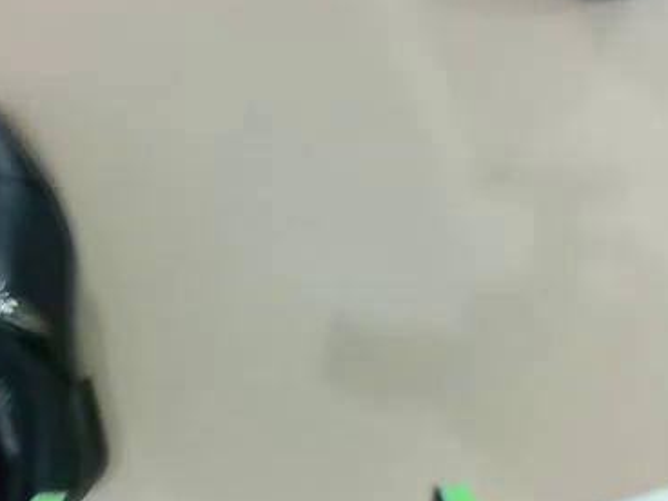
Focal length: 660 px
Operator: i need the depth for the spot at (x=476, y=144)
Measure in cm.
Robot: Somewhere near 36.1 cm.
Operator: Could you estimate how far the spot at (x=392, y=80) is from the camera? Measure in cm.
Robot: Somewhere near 36.6 cm.
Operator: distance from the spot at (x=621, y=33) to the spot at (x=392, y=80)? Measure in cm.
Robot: roughly 14.0 cm
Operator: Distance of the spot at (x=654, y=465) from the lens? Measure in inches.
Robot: Close to 13.8 in.
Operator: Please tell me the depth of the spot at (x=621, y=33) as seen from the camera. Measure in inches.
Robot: Roughly 13.7 in.
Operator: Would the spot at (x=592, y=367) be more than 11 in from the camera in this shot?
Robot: yes
